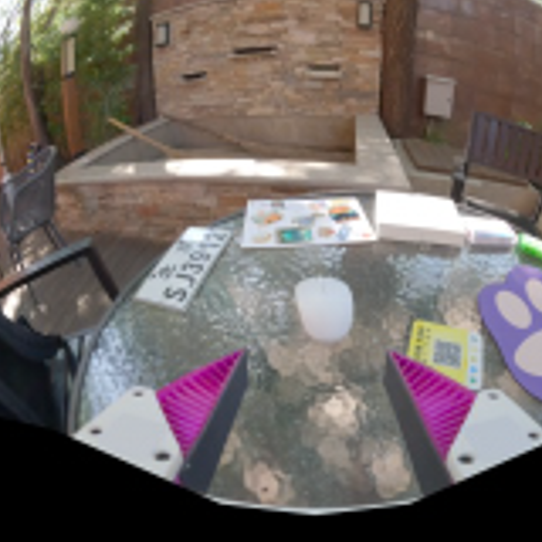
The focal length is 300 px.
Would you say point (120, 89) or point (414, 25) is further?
point (120, 89)

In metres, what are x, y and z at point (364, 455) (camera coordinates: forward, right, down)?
(0.208, 0.072, 0.161)

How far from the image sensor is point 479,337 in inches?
10.94

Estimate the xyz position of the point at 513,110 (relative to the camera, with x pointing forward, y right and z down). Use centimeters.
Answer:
(217.9, 277.7, -186.5)

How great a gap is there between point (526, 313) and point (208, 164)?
5.116 ft

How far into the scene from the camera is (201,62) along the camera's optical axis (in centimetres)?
262.1

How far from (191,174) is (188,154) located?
5.589 ft

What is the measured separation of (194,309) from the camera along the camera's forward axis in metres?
0.36

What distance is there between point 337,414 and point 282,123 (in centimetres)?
312.2

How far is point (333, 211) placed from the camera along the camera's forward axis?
0.52 metres

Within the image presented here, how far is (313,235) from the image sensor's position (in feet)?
1.52

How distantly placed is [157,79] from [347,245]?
3.63 meters

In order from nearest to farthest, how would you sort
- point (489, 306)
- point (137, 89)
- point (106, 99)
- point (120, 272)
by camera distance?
1. point (489, 306)
2. point (120, 272)
3. point (106, 99)
4. point (137, 89)

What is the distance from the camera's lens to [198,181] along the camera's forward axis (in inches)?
57.14

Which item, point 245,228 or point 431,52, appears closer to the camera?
point 245,228

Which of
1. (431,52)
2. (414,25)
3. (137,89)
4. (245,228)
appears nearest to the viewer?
(245,228)

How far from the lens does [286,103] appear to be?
274.2cm

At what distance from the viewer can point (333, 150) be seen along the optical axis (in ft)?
9.57

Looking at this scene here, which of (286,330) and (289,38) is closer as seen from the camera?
(286,330)

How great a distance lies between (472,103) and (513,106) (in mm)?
590

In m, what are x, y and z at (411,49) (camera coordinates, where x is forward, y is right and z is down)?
(1.981, 1.261, -2.109)

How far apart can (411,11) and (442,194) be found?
1.86 meters

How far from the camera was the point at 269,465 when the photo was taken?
0.21 m
